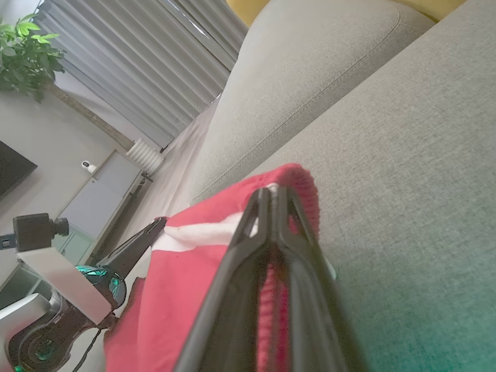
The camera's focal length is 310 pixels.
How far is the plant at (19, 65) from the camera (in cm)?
291.6
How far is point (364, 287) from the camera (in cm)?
13.8
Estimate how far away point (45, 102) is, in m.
3.13
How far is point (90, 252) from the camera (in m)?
2.28
